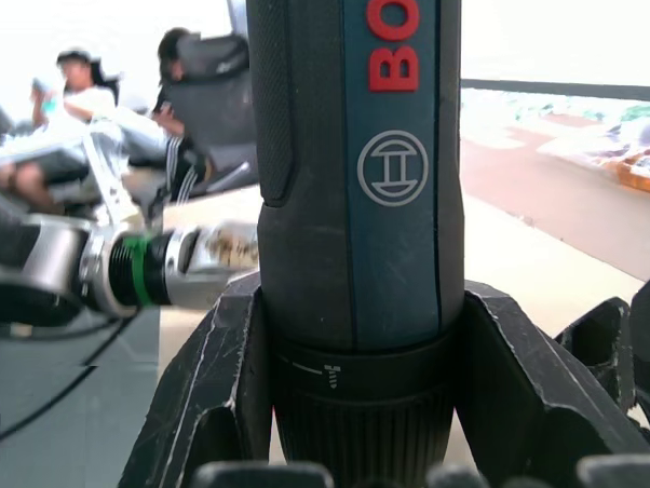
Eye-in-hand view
The z-distance from the camera to pixel <197, 365> is 2.4 in.
The camera is separated from pixel <424, 89> by 2.4 in.
The vector from pixel <562, 125> to pixel <544, 355> has a length of 35.4 in.
Between pixel <544, 355> and pixel <562, 125>, the lens is nearest to pixel <544, 355>.
Pixel <258, 290> is at a depth of 3.1 in.
